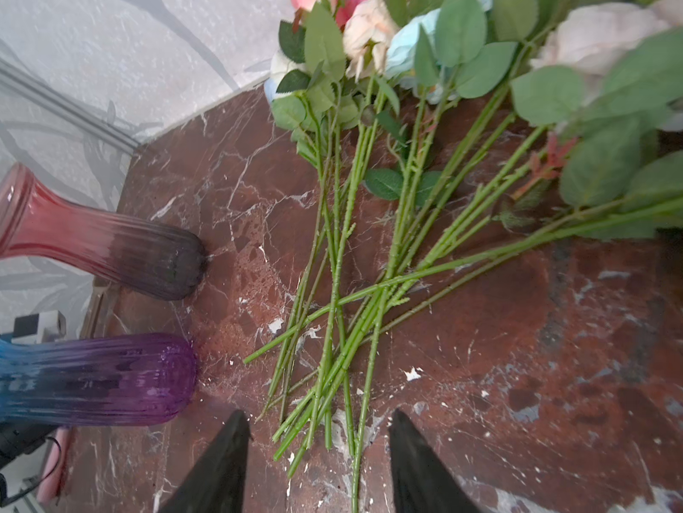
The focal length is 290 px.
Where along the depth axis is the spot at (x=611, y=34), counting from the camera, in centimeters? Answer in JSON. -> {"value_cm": 19.1}
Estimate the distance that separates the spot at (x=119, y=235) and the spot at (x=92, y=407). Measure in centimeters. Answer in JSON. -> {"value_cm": 18.1}
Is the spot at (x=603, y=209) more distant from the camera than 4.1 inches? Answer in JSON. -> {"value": true}
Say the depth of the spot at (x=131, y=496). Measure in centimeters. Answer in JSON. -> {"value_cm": 36.3}
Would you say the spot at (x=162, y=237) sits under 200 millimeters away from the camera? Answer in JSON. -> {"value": false}
